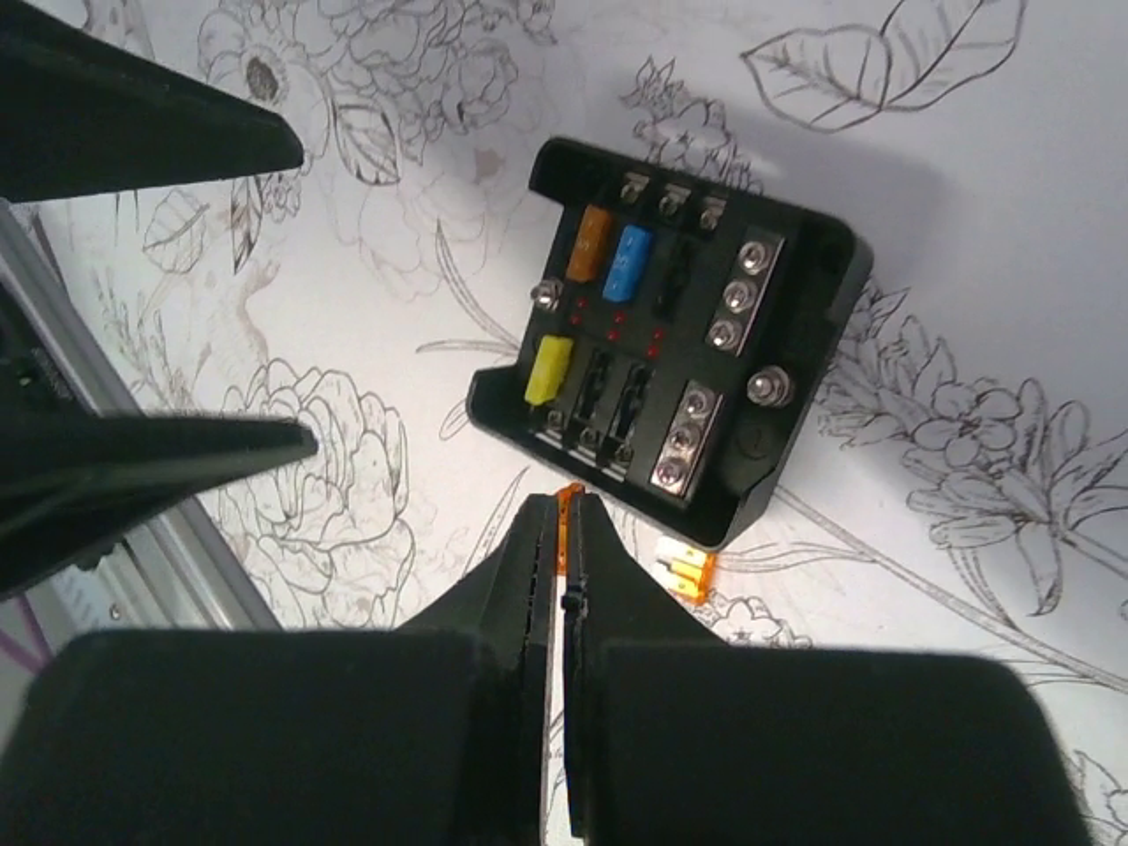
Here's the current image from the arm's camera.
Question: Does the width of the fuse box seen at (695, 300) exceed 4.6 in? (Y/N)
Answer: N

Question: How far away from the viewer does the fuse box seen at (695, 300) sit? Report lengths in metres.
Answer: 0.177 m

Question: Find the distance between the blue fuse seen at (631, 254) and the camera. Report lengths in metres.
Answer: 0.176 m

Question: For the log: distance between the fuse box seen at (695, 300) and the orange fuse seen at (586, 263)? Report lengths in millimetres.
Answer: 31 mm

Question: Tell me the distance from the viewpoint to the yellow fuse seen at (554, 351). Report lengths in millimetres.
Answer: 191 mm

